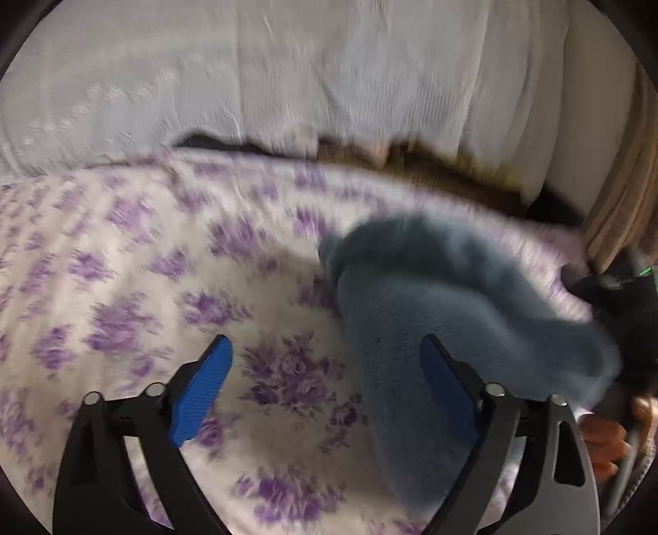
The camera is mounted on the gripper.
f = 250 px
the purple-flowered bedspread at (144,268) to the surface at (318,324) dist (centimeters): 18.8
